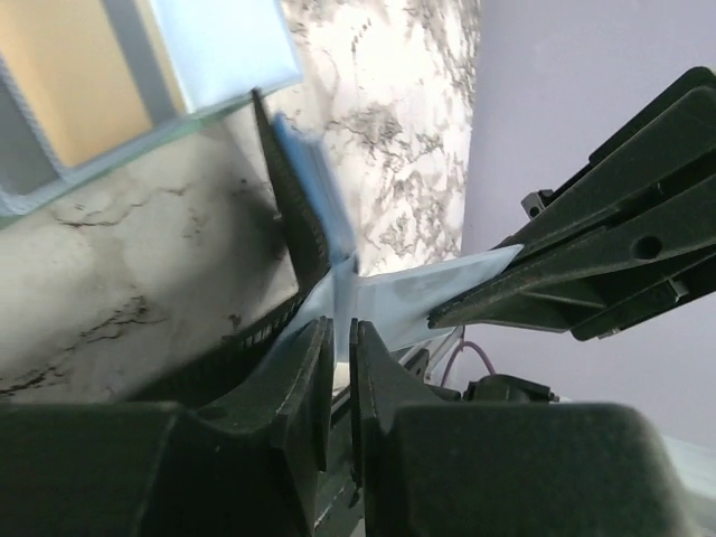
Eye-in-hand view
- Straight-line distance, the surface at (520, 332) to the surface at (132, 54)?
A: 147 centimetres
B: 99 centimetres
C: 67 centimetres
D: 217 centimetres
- C
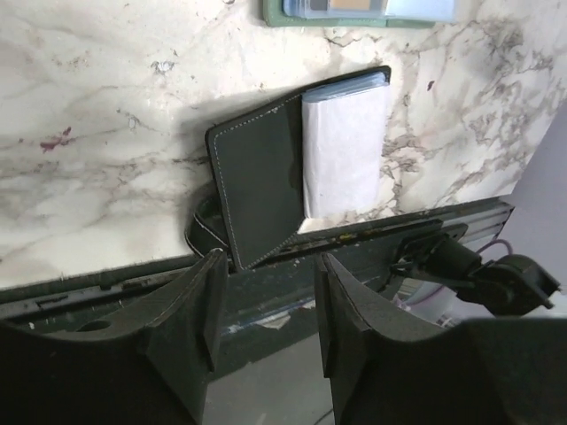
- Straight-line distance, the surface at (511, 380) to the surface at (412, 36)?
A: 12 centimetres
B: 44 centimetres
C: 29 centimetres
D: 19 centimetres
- C
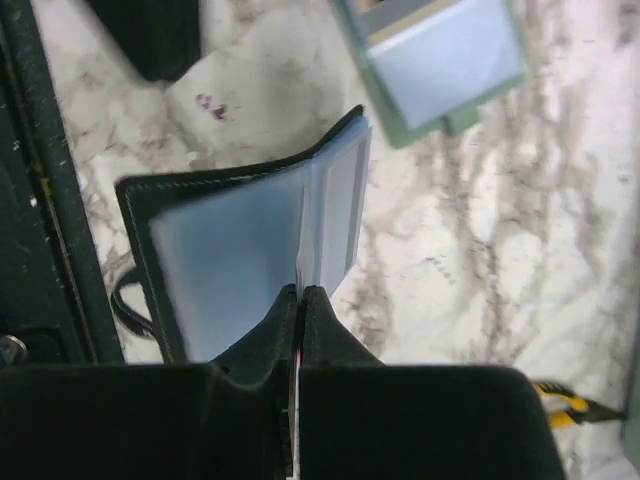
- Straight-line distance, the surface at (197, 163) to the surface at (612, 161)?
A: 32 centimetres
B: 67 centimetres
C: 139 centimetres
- A
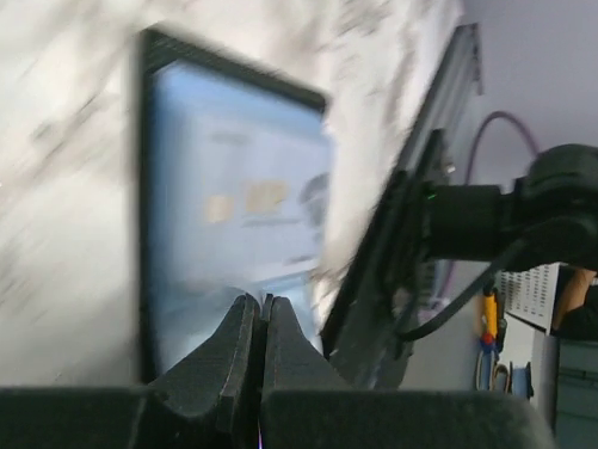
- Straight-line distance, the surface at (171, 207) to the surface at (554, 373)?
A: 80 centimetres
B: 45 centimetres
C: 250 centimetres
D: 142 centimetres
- C
